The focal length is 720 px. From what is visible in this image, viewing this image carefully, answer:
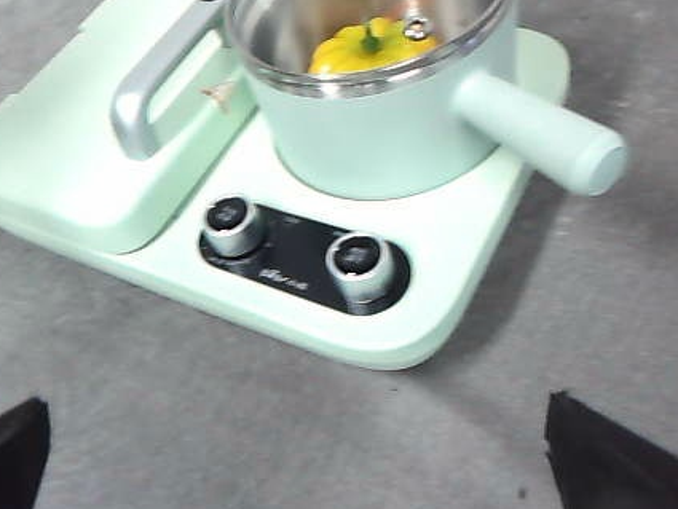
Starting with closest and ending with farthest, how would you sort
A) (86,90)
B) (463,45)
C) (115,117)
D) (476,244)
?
(463,45) < (476,244) < (115,117) < (86,90)

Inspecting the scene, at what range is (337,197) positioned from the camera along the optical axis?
0.42 meters

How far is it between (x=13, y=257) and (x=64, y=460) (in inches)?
7.21

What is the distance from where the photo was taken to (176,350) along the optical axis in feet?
1.47

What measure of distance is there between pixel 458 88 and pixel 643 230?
0.502 ft

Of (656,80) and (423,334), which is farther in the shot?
(656,80)

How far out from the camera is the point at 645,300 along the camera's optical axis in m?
0.41

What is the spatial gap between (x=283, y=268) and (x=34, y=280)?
8.74 inches

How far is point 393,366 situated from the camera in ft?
1.22

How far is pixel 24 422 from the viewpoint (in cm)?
11.2

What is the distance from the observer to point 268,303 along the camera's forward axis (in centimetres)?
38.7

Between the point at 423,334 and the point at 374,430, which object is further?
the point at 374,430

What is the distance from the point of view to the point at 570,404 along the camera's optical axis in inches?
4.71

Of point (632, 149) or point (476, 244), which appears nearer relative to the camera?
point (476, 244)

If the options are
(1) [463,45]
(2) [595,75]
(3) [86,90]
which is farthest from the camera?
(2) [595,75]

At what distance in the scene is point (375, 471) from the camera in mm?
377

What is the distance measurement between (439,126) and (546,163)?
0.06 meters

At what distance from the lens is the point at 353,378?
411 mm

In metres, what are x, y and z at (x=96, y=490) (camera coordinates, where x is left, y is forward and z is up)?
(0.137, 0.402, -0.134)

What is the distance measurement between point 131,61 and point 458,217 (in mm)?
255

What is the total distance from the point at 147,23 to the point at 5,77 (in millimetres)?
248

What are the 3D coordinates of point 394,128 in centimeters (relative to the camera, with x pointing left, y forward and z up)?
(-2.8, 37.0, 6.5)

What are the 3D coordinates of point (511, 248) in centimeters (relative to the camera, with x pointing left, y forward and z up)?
(-10.4, 44.5, 0.4)
